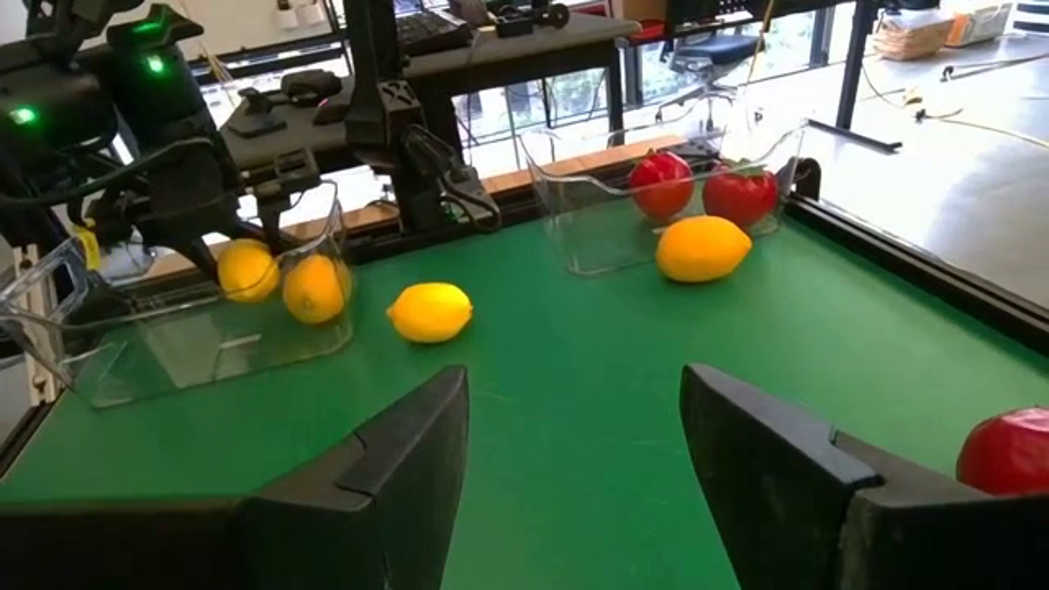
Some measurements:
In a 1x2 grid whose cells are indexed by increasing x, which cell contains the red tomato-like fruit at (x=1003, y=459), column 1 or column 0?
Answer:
Column 1
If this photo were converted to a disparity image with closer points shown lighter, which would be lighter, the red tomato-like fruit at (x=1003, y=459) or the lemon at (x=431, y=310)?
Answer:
The red tomato-like fruit
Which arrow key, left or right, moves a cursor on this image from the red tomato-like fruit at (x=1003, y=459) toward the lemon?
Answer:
Left
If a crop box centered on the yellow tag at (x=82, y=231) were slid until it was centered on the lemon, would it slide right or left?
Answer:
Right
